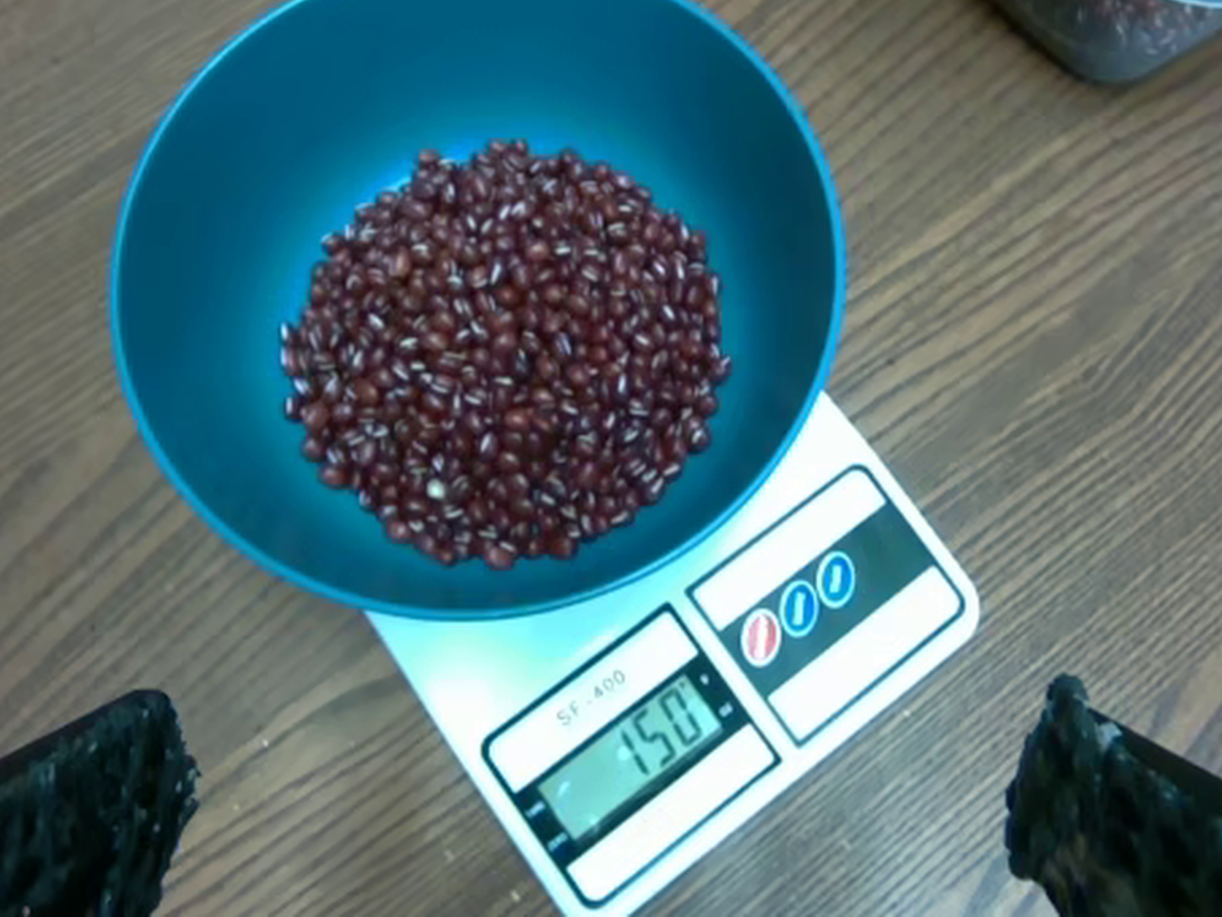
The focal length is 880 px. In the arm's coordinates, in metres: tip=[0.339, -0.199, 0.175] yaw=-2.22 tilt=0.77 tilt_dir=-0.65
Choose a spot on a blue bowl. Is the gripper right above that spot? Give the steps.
Blue bowl: at (455, 50)
Going straight down, the gripper lands at: (609, 728)
Offset right in the image ≈ -0.044 m
Offset up in the image ≈ 0.181 m
Image right, in the arm's axes = (cos(yaw), sin(yaw)) = (cos(-2.22), sin(-2.22)) = (-0.605, -0.797)
Image up, in the arm's axes = (-sin(yaw), cos(yaw)) = (0.797, -0.605)
Move = offset right * image right + offset up * image up = -0.044 * (-0.605, -0.797) + 0.181 * (0.797, -0.605) = (0.171, -0.074) m
New position = tip + move = (0.339, -0.199) + (0.171, -0.074) = (0.510, -0.273) m
Length of the move = sqrt(0.171^2 + (-0.074)^2) = 0.186 m
Lined up (within 0.02 m)? 0.186 >= 0.02, so no
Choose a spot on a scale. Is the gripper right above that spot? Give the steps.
Scale: at (633, 710)
Going straight down, the gripper lands at: (609, 728)
Offset right in the image ≈ 0.007 m
Offset up in the image ≈ 0.005 m
Image right, in the arm's axes = (cos(yaw), sin(yaw)) = (cos(-2.22), sin(-2.22)) = (-0.605, -0.797)
Image up, in the arm's axes = (-sin(yaw), cos(yaw)) = (0.797, -0.605)
Move = offset right * image right + offset up * image up = 0.007 * (-0.605, -0.797) + 0.005 * (0.797, -0.605) = (0.000, -0.009) m
New position = tip + move = (0.339, -0.199) + (0.000, -0.009) = (0.339, -0.208) m
Length of the move = sqrt(0.000^2 + (-0.009)^2) = 0.009 m
Lined up (within 0.02 m)? 0.009 < 0.02, so yes
